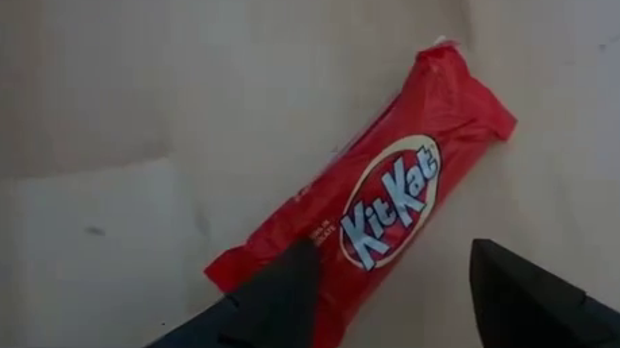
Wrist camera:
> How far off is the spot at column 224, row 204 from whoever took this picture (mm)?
117 millimetres
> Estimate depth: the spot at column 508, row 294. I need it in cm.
7.7 centimetres
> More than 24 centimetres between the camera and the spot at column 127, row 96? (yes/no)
No
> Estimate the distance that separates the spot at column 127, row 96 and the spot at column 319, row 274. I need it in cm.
7.0 centimetres
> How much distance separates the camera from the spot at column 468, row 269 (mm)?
114 millimetres
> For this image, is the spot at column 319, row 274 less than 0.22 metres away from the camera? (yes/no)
Yes
